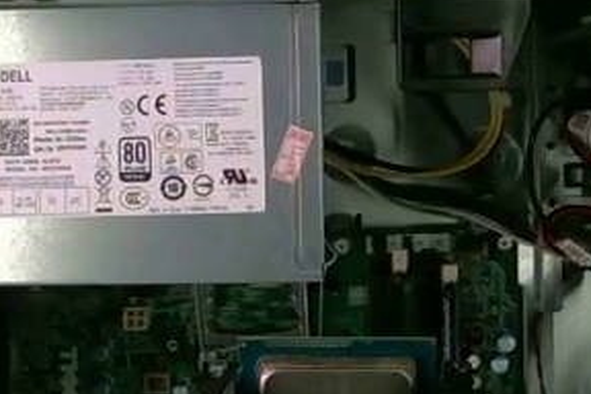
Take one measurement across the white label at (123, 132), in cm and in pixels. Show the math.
Actual size ≈ 4.1 cm
Opposite edges: (122, 62), (125, 213)
Size in pixels = √((125 - 122)² + (213 - 62)²) = 151 px
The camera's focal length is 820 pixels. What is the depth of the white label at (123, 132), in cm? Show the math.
Distance from the camera = focal length · actual size / size in pixels = 820 · 4.1 / 151 = 22.3 cm
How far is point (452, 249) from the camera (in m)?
0.36
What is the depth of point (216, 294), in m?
0.36
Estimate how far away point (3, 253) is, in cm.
22.2
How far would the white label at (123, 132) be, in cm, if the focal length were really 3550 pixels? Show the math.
Distance from the camera = focal length · actual size / size in pixels = 3550 · 4.1 / 151 = 96.4 cm
